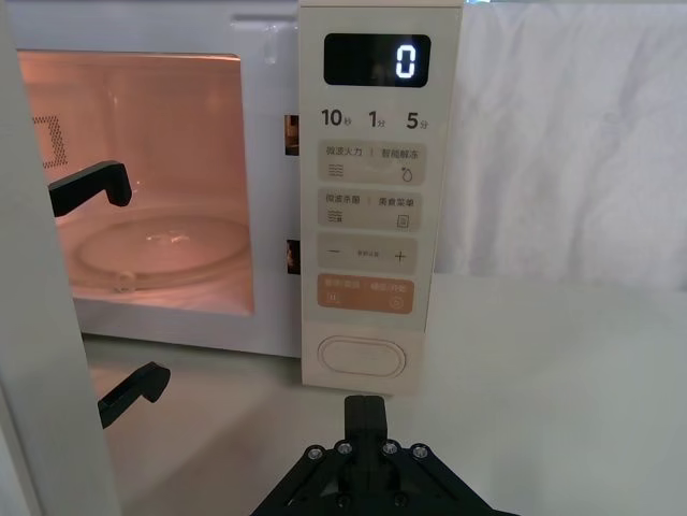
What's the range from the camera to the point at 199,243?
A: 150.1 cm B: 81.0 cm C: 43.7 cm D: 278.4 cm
C: 43.7 cm
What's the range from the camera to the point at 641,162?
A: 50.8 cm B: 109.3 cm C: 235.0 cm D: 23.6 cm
A: 50.8 cm
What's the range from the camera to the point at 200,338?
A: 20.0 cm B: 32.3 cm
B: 32.3 cm
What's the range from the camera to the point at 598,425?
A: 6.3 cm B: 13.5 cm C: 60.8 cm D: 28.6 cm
D: 28.6 cm
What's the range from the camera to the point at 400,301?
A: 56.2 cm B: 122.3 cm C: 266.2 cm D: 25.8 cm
D: 25.8 cm
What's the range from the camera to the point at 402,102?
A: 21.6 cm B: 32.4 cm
A: 21.6 cm
